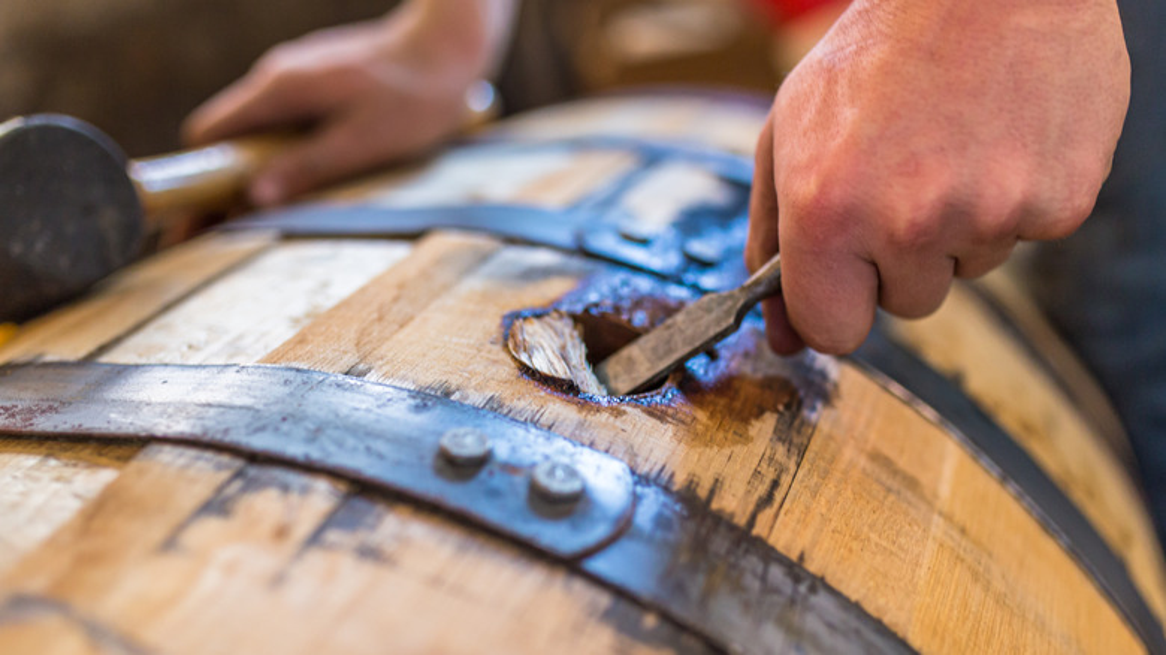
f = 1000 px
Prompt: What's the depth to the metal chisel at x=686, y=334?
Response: 35.6 centimetres

